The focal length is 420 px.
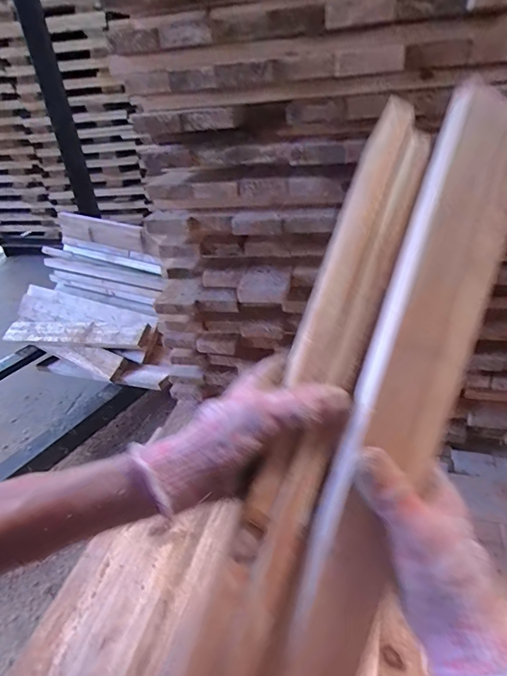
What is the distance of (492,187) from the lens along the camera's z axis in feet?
0.927

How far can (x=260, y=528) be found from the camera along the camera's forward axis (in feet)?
0.899

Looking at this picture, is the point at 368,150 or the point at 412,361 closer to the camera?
the point at 412,361

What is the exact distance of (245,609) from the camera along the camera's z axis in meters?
0.264

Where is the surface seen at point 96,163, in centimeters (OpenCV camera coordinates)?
(-68.4, -74.7, 192.6)

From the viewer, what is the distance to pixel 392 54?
429mm

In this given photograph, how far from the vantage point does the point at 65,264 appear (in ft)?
4.051

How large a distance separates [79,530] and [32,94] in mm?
2188

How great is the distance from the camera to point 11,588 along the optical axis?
0.739 metres

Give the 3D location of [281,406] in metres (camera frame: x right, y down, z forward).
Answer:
(0.019, 0.047, 0.274)

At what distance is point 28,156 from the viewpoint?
6.876 ft

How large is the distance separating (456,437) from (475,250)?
456mm

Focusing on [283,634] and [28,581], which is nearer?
[283,634]

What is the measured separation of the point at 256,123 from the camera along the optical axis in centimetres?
55.3

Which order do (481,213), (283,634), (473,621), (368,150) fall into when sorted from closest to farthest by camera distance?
(473,621) → (283,634) → (481,213) → (368,150)

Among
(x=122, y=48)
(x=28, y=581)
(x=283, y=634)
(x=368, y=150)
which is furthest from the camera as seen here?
(x=28, y=581)

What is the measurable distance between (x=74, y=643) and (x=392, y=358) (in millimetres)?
452

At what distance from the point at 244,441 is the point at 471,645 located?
175 millimetres

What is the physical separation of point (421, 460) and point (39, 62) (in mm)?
1087

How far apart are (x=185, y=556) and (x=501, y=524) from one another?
0.424m

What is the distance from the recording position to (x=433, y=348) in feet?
0.896

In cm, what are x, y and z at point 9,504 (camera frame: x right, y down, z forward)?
(-16.8, 11.5, 27.5)
